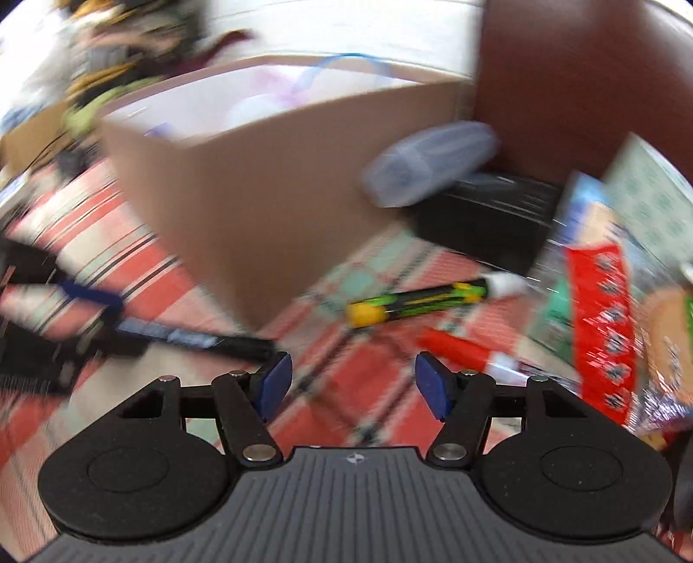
In this photo, of the surface at 444,120 and the surface at 85,361, the one closer to the camera is the surface at 85,361.
Seen from the camera, the surface at 91,302 lies at a depth of 158 millimeters.
From the lens, the surface at 214,241 is about 144 millimeters away.
Seen from the camera, the surface at 264,137 lies at a depth of 127 millimeters.
Depth comparison of the surface at 293,233 and the surface at 116,231: the farther is the surface at 116,231.
